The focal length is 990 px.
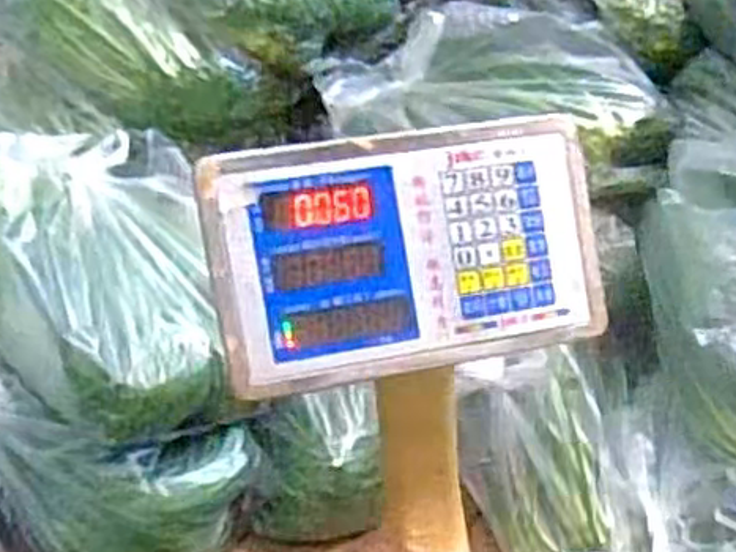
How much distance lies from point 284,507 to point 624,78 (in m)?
0.582

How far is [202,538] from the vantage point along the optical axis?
973 millimetres

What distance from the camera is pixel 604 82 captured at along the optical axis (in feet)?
3.515

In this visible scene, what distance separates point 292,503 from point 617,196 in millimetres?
453

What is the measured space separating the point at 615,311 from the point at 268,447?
0.376 meters

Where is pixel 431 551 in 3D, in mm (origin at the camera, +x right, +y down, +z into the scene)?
(51, 218, 777)

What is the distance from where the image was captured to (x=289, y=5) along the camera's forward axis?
4.062 ft

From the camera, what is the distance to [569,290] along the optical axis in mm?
632

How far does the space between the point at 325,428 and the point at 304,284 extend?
0.390 m

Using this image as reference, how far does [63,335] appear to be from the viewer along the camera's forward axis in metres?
0.940

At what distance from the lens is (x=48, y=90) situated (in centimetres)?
132.6

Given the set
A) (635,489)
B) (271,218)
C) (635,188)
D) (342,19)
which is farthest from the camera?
(342,19)

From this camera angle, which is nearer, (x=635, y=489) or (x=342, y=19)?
(x=635, y=489)

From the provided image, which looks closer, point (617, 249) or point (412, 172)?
point (412, 172)

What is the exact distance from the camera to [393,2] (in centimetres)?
129.4

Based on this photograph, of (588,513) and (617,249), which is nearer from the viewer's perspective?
(588,513)

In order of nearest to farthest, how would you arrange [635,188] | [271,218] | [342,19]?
[271,218] < [635,188] < [342,19]

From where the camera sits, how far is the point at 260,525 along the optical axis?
1.024 meters

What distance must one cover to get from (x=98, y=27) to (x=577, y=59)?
0.566 meters

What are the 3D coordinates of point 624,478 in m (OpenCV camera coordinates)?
(0.242, 0.192, 0.899)

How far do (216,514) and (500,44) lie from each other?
1.927 ft

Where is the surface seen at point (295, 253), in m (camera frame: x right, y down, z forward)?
(-0.040, -0.013, 0.621)

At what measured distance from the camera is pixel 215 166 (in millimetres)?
618
